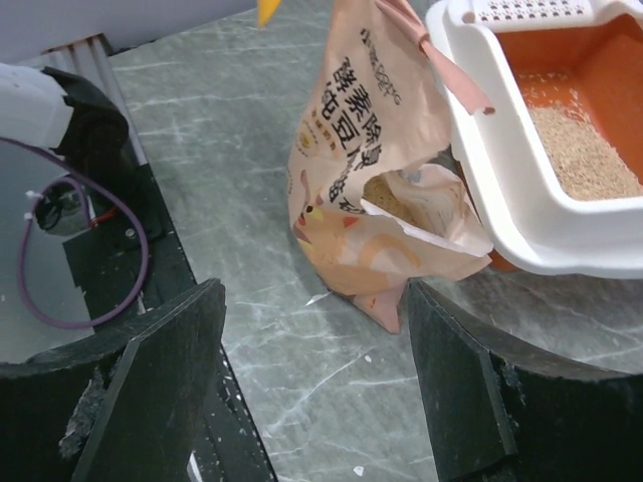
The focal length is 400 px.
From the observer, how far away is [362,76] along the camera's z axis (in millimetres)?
309

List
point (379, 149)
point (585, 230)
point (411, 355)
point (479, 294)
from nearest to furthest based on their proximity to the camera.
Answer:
1. point (379, 149)
2. point (585, 230)
3. point (411, 355)
4. point (479, 294)

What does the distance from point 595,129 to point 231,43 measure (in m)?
0.563

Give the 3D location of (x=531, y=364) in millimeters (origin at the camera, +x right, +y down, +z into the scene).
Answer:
(37, 23, 72)

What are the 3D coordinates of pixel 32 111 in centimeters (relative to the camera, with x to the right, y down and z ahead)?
(-26.6, -11.4, 35.0)

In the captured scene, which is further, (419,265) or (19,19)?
(19,19)

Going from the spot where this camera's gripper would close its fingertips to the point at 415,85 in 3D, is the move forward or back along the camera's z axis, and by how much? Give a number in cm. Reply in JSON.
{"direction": "forward", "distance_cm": 10.4}

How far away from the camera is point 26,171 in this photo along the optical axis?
52.0cm

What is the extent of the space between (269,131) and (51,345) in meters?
0.370

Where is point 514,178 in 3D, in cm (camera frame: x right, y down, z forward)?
(17.1, -5.6, 36.2)

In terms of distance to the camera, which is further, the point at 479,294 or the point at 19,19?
the point at 19,19

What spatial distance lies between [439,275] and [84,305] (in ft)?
1.283

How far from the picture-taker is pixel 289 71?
1.989 ft

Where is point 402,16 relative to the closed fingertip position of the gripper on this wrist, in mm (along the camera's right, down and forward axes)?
(49, -151, 84)

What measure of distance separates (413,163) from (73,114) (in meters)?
0.331

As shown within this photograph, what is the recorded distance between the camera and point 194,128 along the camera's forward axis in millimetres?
558

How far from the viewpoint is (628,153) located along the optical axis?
51.4 cm

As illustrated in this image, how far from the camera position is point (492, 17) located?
0.503 metres

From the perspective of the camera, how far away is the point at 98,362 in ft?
0.235

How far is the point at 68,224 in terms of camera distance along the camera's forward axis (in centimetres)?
48.4

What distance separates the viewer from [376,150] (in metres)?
0.302

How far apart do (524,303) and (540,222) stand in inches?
5.82

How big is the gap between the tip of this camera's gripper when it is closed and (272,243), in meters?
0.340

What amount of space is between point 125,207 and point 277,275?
0.688 feet

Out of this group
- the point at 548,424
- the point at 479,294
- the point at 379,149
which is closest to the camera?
the point at 548,424

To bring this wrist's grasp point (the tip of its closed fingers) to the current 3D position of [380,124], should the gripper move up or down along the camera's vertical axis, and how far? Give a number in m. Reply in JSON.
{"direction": "up", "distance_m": 0.107}
